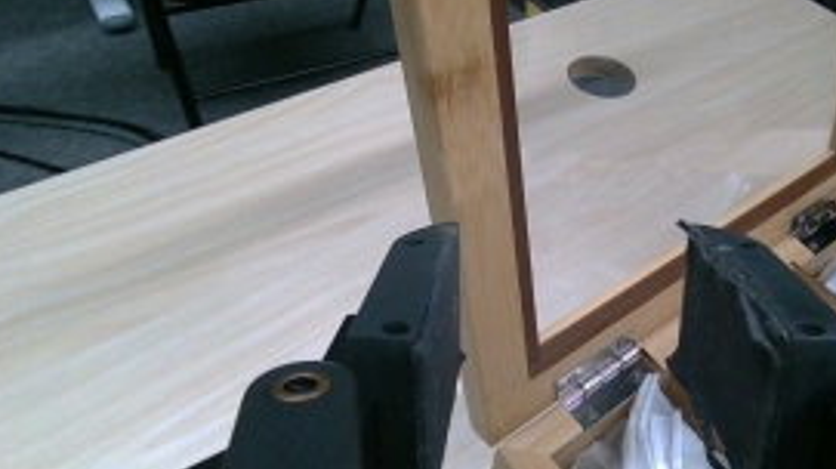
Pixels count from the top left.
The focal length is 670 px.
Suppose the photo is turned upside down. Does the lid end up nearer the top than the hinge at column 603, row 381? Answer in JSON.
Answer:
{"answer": "no"}
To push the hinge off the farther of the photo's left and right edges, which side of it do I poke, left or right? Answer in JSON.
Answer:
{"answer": "right"}
